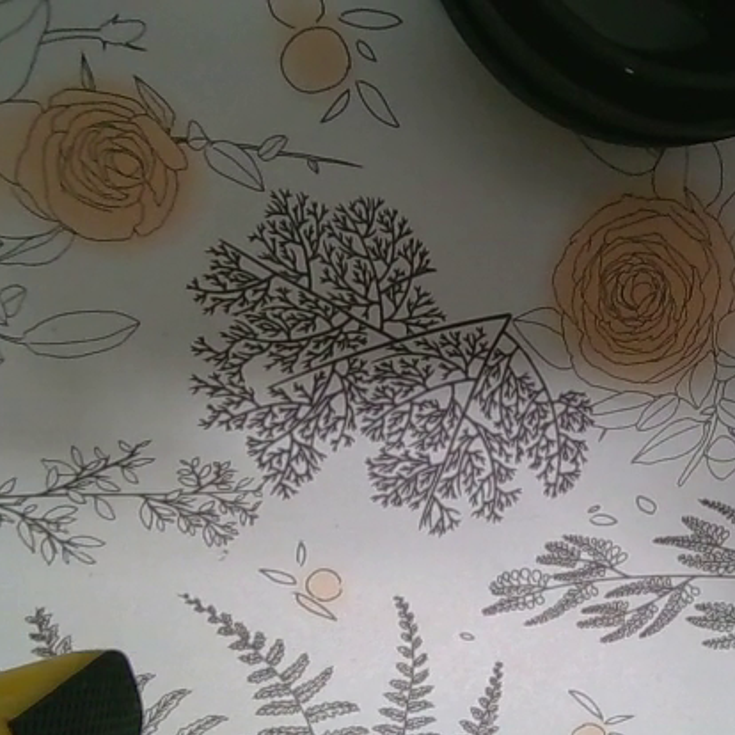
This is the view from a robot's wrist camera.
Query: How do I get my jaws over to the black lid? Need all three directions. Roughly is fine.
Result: Right 1 inch, up 3 inches, forward 2 inches
